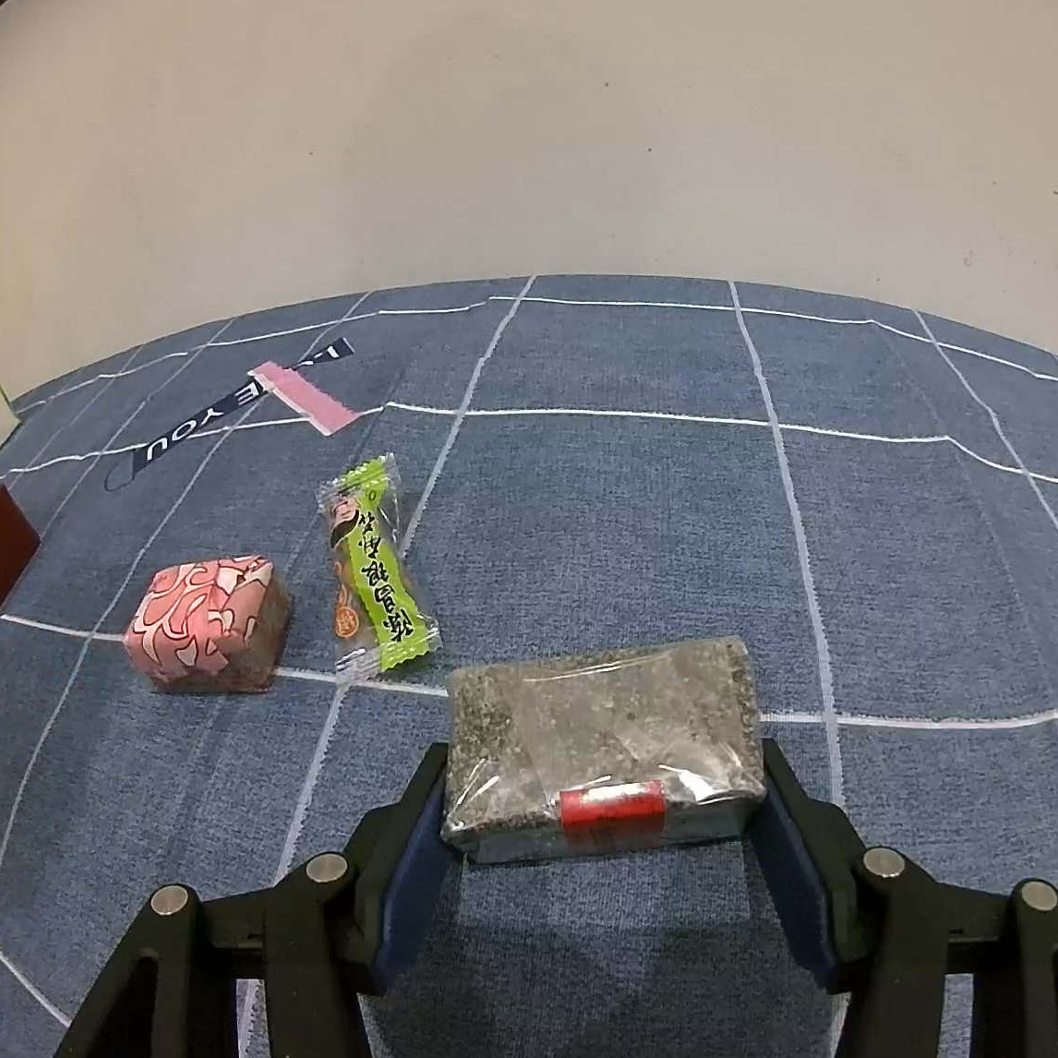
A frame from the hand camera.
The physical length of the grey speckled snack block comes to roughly 5.7 centimetres.
